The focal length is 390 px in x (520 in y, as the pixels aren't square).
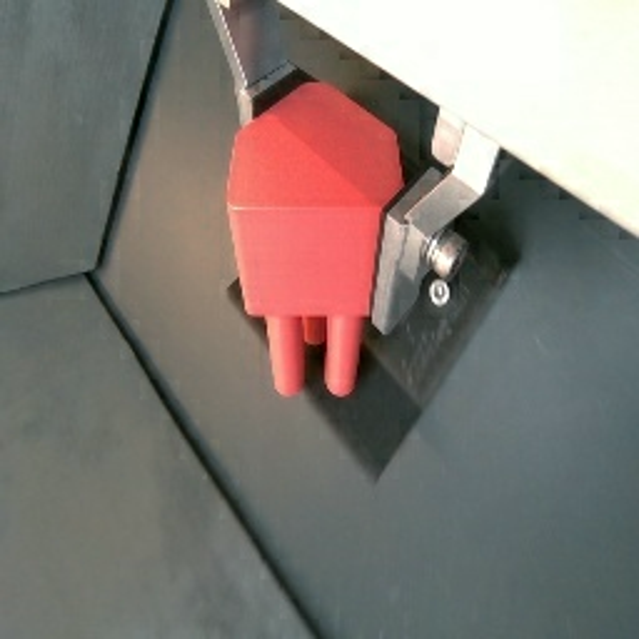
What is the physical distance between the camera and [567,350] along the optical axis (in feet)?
0.60

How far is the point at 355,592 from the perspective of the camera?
25.5cm

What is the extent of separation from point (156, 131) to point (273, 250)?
0.23 meters

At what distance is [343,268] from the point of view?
12.7 centimetres

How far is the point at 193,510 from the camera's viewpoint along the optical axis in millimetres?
293

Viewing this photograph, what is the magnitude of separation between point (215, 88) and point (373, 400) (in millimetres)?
193

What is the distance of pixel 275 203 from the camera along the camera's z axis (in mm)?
114

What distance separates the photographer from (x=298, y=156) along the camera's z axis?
123 mm

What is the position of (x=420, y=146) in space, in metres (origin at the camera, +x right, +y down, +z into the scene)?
(0.057, -0.069, 0.206)

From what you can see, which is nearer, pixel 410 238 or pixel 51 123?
pixel 410 238

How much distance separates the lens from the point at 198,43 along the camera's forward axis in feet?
0.90

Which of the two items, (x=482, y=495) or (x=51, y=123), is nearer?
(x=482, y=495)

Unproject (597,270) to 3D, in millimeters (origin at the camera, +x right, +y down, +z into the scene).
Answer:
(128, -16, 173)

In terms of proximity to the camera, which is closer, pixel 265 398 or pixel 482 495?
pixel 482 495

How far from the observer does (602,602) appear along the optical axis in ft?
0.61

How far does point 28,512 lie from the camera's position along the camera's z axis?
29.4 cm

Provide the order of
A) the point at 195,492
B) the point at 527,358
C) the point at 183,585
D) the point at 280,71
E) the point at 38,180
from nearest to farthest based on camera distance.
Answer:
the point at 280,71 → the point at 527,358 → the point at 183,585 → the point at 195,492 → the point at 38,180

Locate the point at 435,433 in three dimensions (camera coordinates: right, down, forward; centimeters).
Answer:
(6.9, 4.8, 21.8)

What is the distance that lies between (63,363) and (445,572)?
32.5 centimetres

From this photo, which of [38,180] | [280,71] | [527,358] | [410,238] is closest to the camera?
[410,238]

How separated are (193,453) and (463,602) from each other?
8.10 inches

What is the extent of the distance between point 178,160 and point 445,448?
9.50 inches

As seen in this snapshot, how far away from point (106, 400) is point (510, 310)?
1.004ft
